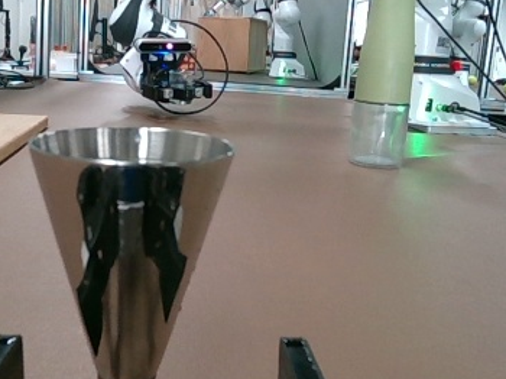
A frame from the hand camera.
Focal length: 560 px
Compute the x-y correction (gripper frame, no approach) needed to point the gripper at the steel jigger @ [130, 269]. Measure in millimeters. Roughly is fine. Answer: left 1; up 41
